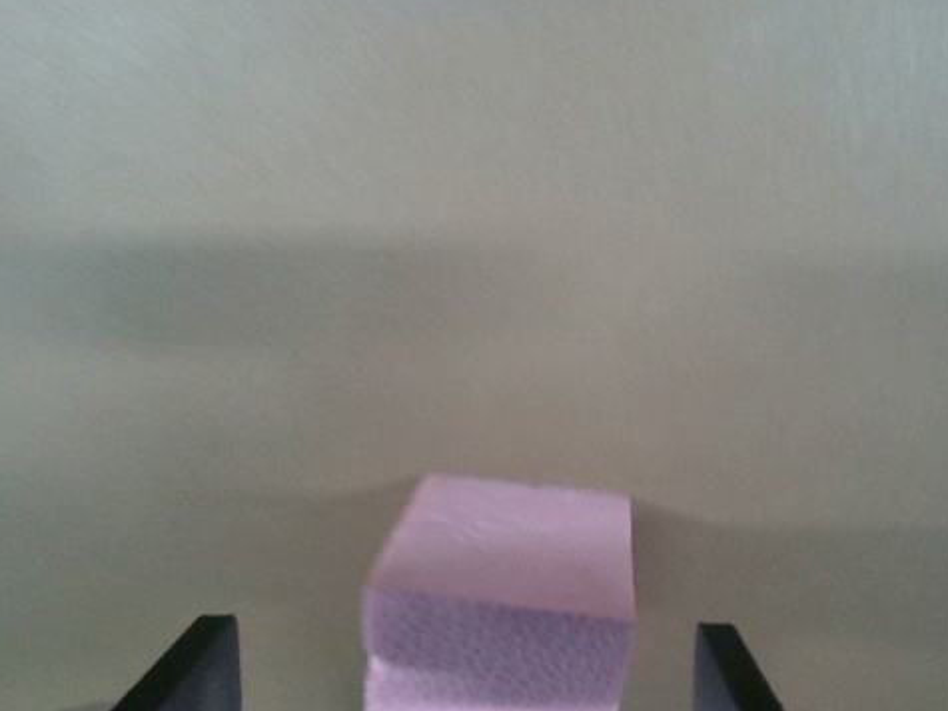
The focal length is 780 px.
What's the fingertip-to-target distance if the target is the pink block?

approximately 0.9 cm

